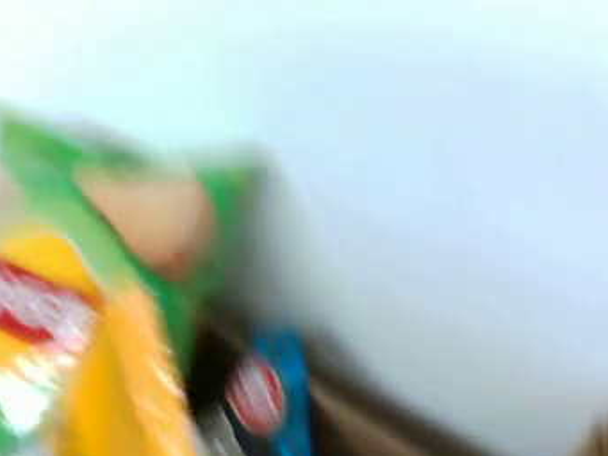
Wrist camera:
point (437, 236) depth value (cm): 41.8
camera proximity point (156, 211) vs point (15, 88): point (156, 211)
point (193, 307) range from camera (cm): 46.9
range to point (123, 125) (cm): 51.1
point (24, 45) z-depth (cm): 52.5
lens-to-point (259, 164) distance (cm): 46.1
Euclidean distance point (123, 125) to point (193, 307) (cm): 9.9
